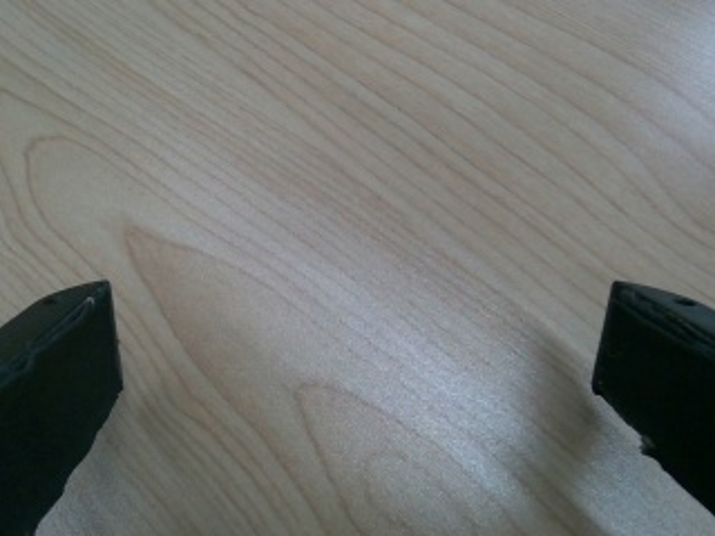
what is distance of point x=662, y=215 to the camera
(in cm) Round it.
13 cm.

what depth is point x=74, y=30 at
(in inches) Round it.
6 in.

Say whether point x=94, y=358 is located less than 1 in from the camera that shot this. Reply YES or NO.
NO.

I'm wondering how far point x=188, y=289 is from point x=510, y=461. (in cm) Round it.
8 cm.

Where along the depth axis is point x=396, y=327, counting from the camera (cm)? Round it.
11 cm.

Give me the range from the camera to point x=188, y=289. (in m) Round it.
0.11 m.

